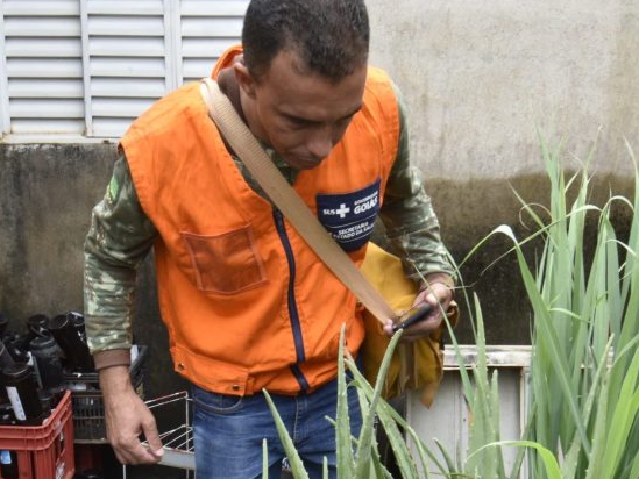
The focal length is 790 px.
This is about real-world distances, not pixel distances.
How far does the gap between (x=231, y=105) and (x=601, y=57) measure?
7.07 feet

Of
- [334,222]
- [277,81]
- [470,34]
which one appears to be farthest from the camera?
[470,34]

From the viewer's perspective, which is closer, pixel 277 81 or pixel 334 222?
pixel 277 81

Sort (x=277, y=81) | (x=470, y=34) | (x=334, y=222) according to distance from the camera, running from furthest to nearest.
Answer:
(x=470, y=34) > (x=334, y=222) > (x=277, y=81)

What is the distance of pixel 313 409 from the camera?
1.90 metres

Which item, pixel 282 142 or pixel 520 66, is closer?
pixel 282 142

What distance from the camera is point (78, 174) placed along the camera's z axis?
10.7 ft

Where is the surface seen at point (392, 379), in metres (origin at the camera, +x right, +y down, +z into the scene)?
(0.19, 0.36, 2.02)

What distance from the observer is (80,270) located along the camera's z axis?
10.9 feet

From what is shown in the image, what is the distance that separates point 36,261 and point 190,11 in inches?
48.1

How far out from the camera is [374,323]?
1966 millimetres

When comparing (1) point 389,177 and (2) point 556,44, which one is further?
(2) point 556,44

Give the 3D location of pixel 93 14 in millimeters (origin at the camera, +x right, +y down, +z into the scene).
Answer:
(-914, -910, 3222)

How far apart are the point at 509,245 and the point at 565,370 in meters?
2.45

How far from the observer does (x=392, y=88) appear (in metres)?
1.84

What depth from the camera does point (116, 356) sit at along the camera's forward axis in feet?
5.88

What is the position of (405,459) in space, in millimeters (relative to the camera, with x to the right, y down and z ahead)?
(106, 272, 959)

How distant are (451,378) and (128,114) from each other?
5.94 ft

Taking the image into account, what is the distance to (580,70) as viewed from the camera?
10.8ft

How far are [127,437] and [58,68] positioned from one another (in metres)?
2.01

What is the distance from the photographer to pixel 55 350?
2.77 metres

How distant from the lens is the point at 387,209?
82.2 inches

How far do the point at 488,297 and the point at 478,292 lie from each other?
1.9 inches
